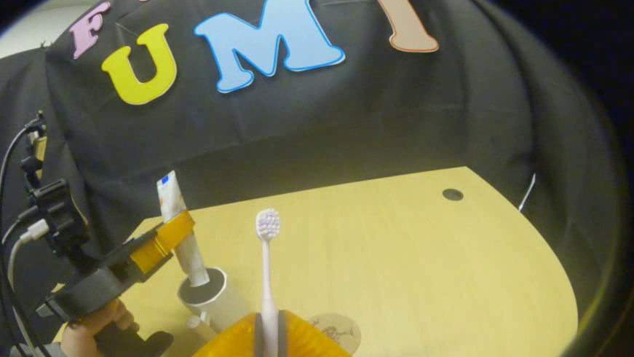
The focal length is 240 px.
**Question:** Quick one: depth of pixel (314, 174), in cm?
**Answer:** ~69.9 cm.

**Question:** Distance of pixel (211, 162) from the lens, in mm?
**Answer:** ~703 mm.

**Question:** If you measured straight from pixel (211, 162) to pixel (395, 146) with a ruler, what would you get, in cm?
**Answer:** ~56.9 cm.

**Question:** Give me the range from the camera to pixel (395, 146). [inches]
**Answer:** ~25.3 in.

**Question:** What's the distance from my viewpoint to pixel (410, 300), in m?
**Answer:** ~0.285 m.

